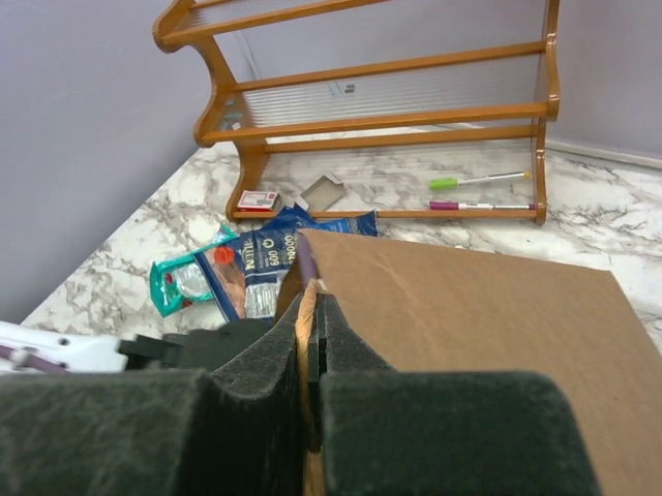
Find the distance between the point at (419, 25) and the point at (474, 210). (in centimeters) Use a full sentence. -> The distance from the point at (419, 25) to the point at (474, 210) is 30.0 cm.
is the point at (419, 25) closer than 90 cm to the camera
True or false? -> True.
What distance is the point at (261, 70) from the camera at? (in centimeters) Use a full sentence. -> The camera sees the point at (261, 70) at a depth of 94.6 cm.
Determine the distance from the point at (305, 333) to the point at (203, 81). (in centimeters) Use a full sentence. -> A straight line from the point at (305, 333) to the point at (203, 81) would be 91.6 cm long.
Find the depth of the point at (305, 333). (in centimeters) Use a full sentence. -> The distance between the camera and the point at (305, 333) comes out to 10.1 cm.
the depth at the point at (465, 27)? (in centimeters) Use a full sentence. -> The picture puts the point at (465, 27) at a depth of 57.7 cm.
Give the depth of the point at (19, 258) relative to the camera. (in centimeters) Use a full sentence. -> Relative to the camera, the point at (19, 258) sits at a depth of 72.7 cm.
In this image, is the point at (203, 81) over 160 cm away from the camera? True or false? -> False.
